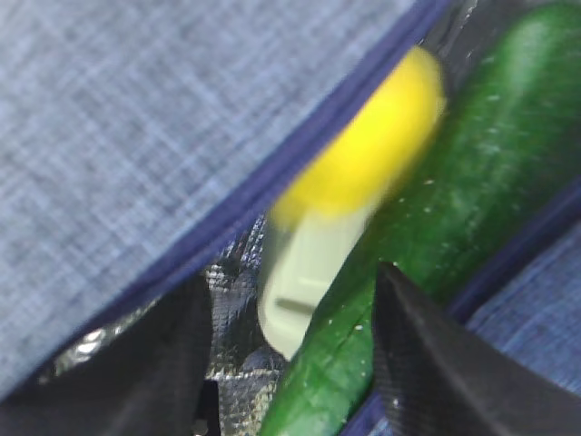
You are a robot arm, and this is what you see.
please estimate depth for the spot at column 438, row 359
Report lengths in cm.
Approx. 7.6 cm.
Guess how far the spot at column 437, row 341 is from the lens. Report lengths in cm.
Approx. 8.2 cm.
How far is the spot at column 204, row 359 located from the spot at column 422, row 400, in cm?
Approx. 5.6 cm.
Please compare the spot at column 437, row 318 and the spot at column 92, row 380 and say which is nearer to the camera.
The spot at column 92, row 380.
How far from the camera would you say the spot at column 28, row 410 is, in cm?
Approx. 6.1 cm.
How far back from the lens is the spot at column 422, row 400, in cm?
Approx. 8.3 cm.
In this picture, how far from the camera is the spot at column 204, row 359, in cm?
Approx. 11.4 cm.
